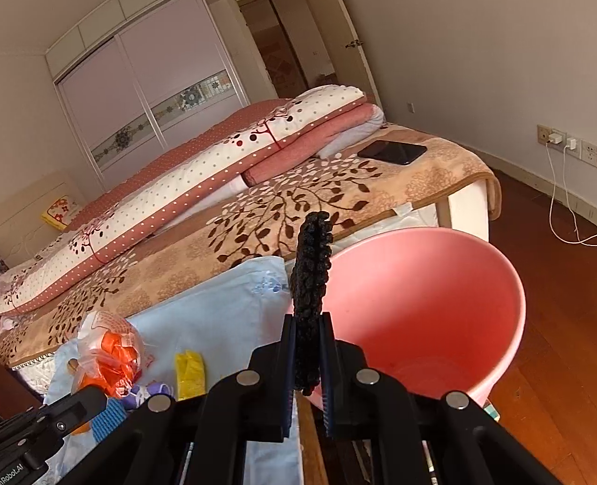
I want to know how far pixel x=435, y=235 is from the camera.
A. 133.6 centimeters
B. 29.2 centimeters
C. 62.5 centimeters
B
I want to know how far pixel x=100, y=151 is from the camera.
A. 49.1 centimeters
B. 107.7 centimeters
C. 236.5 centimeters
C
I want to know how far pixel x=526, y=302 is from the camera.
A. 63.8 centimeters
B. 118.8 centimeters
A
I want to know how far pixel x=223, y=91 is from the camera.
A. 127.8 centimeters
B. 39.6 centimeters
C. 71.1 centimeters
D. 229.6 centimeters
D
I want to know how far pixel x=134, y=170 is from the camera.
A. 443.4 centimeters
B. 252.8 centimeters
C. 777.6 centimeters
B
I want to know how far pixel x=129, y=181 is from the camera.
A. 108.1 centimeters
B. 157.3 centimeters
B
